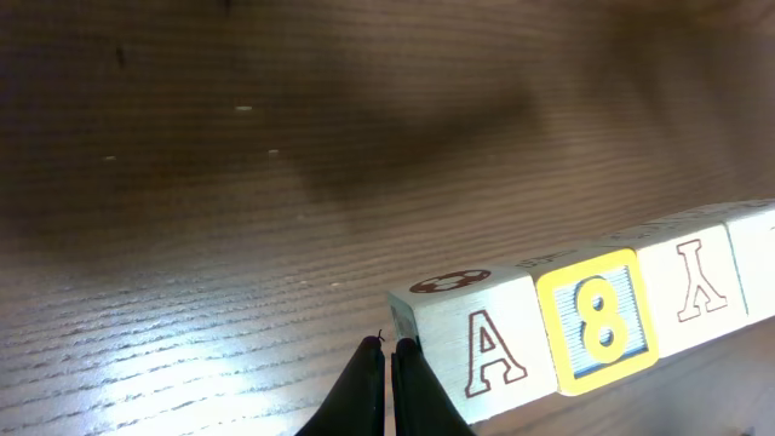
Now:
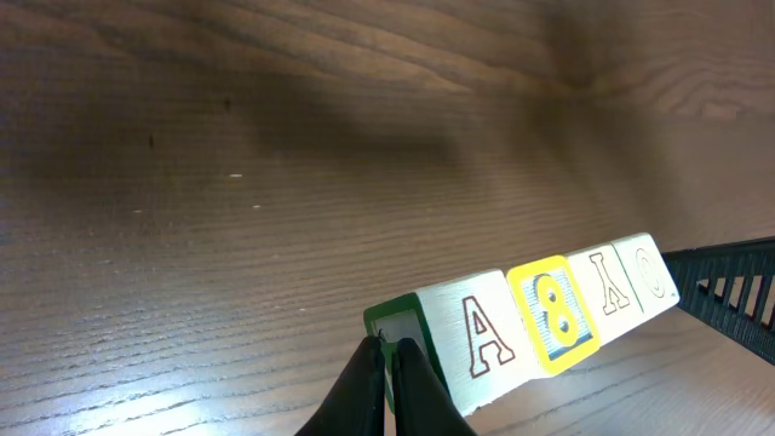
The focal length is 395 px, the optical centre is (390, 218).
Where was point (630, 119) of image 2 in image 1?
[731, 42]
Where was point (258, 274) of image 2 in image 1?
[278, 241]
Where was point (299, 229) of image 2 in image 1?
[329, 182]
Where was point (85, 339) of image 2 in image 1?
[52, 331]
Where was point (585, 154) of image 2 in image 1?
[675, 87]
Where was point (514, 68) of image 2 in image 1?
out of view
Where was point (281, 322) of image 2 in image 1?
[309, 301]
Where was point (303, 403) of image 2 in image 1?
hidden
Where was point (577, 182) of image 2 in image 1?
[662, 123]
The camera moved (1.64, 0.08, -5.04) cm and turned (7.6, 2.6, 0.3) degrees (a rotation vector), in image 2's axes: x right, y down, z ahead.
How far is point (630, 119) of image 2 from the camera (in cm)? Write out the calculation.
In image 1: (731, 42)
Lens distortion: small
Corrected for the turn = (731, 42) rotated by (-7.6, -2.6, -0.3) degrees = (685, 105)
Shift in x = 685 − 630 = 55 px
Pixels from centre = 685 − 390 = 295 px
Depth = (focal length × move right − pixels from centre × move ahead) / shift = (395 × 1.64 − 295 × (-5.04)) / 55 = (647.8 − (-1486.8)) / 55 = 2134.6 / 55 = 38.8 cm
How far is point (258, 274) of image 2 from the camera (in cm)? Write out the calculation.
In image 1: (278, 241)
Lens distortion: small
Corrected for the turn = (278, 241) rotated by (-7.6, -2.6, -0.3) degrees = (257, 296)
Shift in y = 296 − 274 = 22 px
Pixels from centre = 296 − 218 = 78 px
Depth = (focal length × move down − pixels from centre × move ahead) / shift = (395 × 0.08 − 78 × (-5.04)) / 22 = (31.6 − (-393.12)) / 22 = 424.72 / 22 = 19.3 cm
